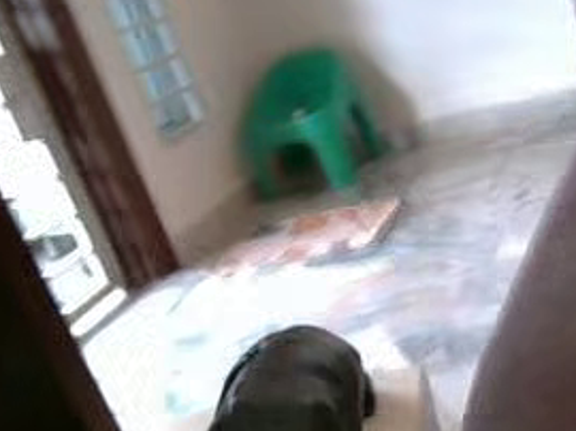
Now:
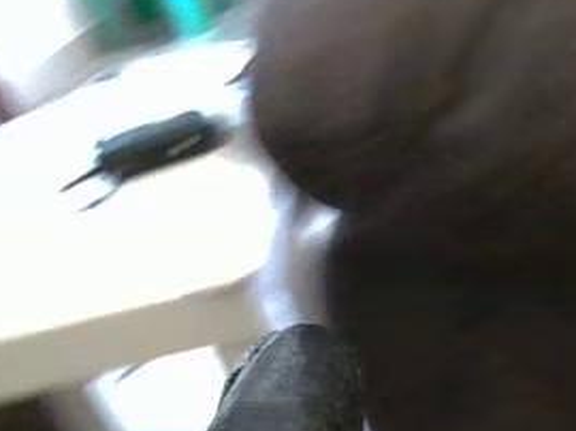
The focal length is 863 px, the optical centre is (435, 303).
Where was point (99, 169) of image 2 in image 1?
out of view
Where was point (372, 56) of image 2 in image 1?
out of view
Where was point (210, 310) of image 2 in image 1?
out of view
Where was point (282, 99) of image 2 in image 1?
out of view
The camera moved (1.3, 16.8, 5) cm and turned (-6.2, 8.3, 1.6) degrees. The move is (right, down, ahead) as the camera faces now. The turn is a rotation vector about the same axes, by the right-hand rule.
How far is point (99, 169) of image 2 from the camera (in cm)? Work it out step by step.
Match in image 1: out of view, so can't triangulate
Estimated depth ≈ 78.4 cm
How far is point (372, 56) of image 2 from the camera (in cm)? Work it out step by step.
Match in image 1: out of view, so can't triangulate
Estimated depth ≈ 23.0 cm
